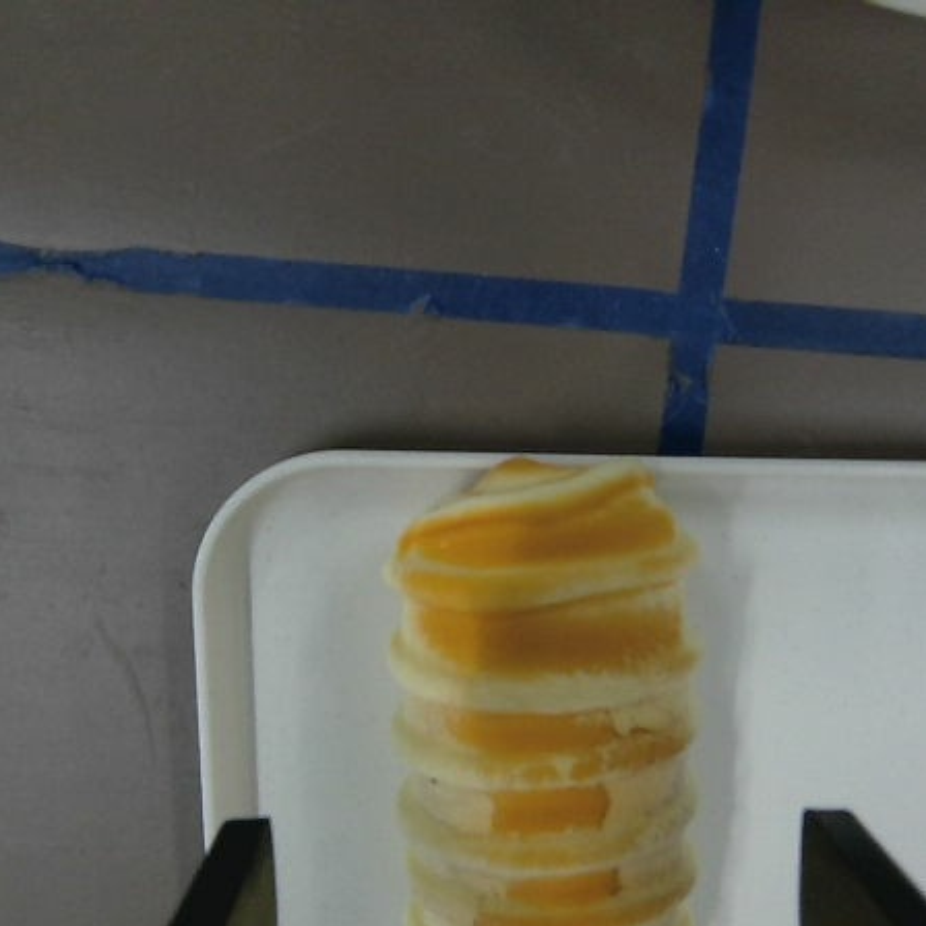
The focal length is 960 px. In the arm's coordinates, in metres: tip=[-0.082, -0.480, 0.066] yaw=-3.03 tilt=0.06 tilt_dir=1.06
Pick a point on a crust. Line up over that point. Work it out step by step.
Crust: pixel (538, 912)
Going straight down, the gripper lands at: (526, 760)
Gap right in the picture ≈ 0.002 m
Gap up in the picture ≈ -0.035 m
Picture right, in the arm's axes = (cos(yaw), sin(yaw)) = (cos(-3.03), sin(-3.03)) = (-0.994, -0.111)
Picture up, in the arm's axes = (-sin(yaw), cos(yaw)) = (0.111, -0.994)
Move = gap right × picture right + gap up × picture up = 0.002 × (-0.994, -0.111) + (-0.035) × (0.111, -0.994) = (-0.006, 0.035) m
Target = tip + move = (-0.082, -0.480) + (-0.006, 0.035) = (-0.088, -0.445) m
Length of the move = √((-0.006)² + 0.035²) = 0.036 m
Lined up before moving (within 0.02 m)? 0.036 ≥ 0.02, so no
